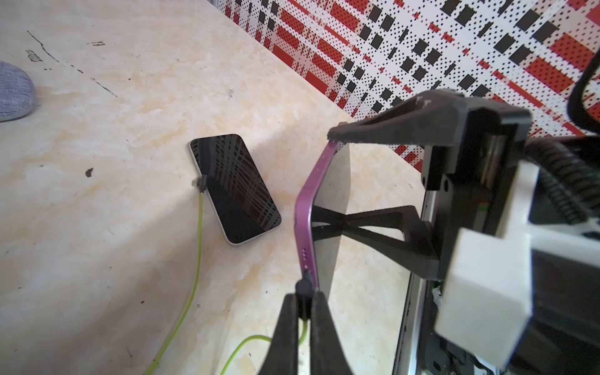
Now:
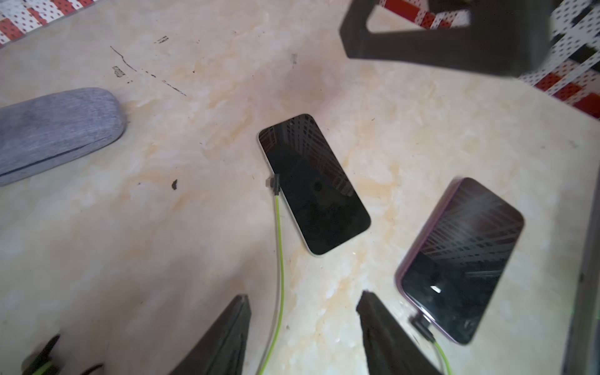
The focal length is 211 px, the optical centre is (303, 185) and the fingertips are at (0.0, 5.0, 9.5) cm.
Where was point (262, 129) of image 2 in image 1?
[194, 139]
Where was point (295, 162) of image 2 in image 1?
[219, 169]
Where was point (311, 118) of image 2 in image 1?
[240, 139]
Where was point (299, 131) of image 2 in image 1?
[227, 146]
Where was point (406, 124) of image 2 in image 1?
[313, 157]
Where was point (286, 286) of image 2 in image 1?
[201, 270]
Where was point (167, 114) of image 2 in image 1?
[92, 108]
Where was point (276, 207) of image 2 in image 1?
[199, 204]
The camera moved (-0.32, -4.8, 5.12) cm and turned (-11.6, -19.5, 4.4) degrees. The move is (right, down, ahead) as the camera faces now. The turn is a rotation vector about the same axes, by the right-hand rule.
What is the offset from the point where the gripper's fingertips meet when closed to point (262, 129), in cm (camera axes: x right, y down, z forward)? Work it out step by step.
In image 1: (194, 139)
Lens distortion: small
Corrected for the turn = (194, 139) rotated by (11.6, 19.5, -4.4) degrees = (266, 105)
Parallax in y = 105 - 129 = -24 px
Pixels from centre = 105 - 185 = -80 px
Depth = (focal length * move down - pixels from centre * move ahead) / parallax = (211 * (-4.8) - (-80) * 5.12) / (-24) = (-1012.8 - (-409.6)) / (-24) = -603.2 / (-24) = 25.1 cm
Right of the camera: about -4.8 cm
Down from the camera: about -6.2 cm
Offset = (right, down, depth) - fingertips = (-4.8, -6.2, 25.1) - (0.0, 5.0, 9.5) = (-4.8, -11.2, 15.6) cm
Is that point where the fingertips would close? no
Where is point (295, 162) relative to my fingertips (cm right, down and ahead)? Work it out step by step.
In image 1: (219, 169)
Lens distortion: small
Corrected for the turn = (219, 169) rotated by (11.6, 19.5, -4.4) degrees = (291, 131)
Parallax in y = 131 - 162 = -31 px
Pixels from centre = 131 - 185 = -54 px
Depth = (focal length * move down - pixels from centre * move ahead) / parallax = (211 * (-4.8) - (-54) * 5.12) / (-31) = (-1012.8 - (-276.48)) / (-31) = -736.32 / (-31) = 23.8 cm
Right of the camera: about -0.9 cm
Down from the camera: about -2.4 cm
Offset = (right, down, depth) - fingertips = (-0.9, -2.4, 23.8) - (0.0, 5.0, 9.5) = (-0.9, -7.4, 14.3) cm
Is that point where the fingertips would close? no
